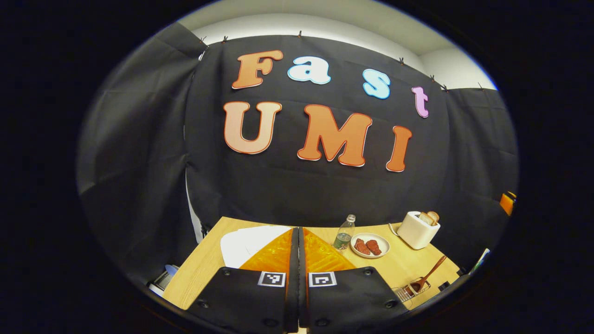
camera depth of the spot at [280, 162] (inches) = 28.9
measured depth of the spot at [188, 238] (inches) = 29.2
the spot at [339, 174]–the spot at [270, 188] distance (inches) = 14.5
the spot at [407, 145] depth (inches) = 27.9
